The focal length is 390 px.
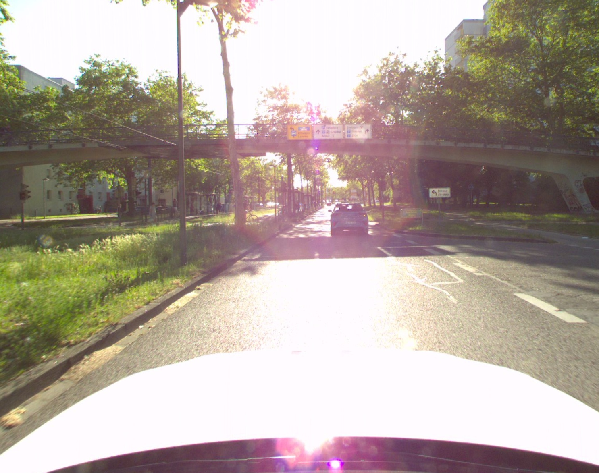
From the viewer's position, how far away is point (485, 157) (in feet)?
88.7

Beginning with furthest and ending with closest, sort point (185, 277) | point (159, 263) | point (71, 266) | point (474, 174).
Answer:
point (474, 174)
point (159, 263)
point (71, 266)
point (185, 277)

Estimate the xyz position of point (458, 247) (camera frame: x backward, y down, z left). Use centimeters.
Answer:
(-1199, 31, -495)

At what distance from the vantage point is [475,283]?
6920mm

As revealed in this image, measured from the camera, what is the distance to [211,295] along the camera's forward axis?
6627mm

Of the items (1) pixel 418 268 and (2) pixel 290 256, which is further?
(2) pixel 290 256

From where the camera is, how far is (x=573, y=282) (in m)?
6.64

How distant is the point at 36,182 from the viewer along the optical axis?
51002mm

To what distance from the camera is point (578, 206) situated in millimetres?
28133

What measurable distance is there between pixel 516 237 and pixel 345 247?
643cm

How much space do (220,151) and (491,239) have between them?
1934cm

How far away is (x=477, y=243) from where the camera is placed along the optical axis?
12.8 metres

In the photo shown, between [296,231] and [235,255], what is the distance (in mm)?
10130

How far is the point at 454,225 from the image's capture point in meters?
19.9

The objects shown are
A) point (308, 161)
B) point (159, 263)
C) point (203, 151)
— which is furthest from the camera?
point (308, 161)

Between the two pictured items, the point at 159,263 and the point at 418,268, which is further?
the point at 159,263

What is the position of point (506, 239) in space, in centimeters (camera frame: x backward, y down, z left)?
(-1409, 8, -763)

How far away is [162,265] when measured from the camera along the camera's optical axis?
29.0 ft

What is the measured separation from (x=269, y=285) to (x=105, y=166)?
130 feet

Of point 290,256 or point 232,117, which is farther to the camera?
point 232,117

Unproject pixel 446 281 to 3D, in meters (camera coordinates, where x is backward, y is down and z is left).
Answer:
(-7.20, 0.81, -2.71)

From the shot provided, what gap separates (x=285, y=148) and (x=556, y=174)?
20.5 metres

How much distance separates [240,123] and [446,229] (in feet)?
49.8
